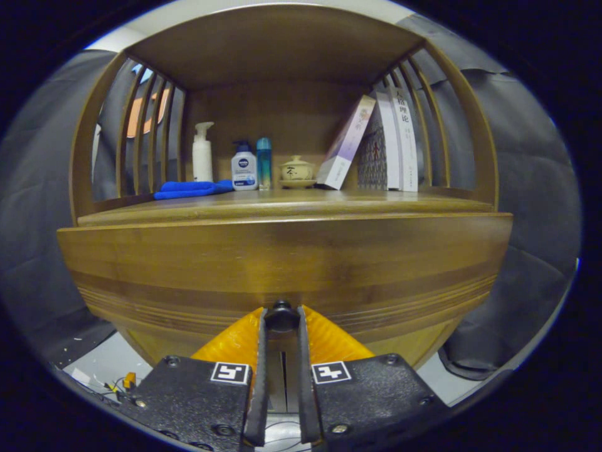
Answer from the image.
Input: how about point (199, 250), is it farther than 13 in from the camera
Return a boolean.
Output: false
Input: quick q: point (303, 83) farther from cam than the dark knob at (282, 312)? Return a boolean.
Output: true
Input: I want to know how far the drawer at (283, 270) is from the camera. I need it in inches.
Output: 6.0 in
